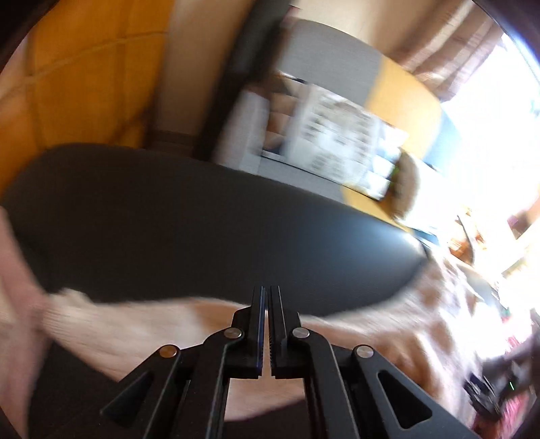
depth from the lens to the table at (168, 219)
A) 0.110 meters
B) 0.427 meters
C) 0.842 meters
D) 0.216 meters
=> D
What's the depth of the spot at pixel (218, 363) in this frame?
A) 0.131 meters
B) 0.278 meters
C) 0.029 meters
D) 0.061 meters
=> D
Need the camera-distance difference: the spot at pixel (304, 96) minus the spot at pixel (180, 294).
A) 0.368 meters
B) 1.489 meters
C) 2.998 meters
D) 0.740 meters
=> A
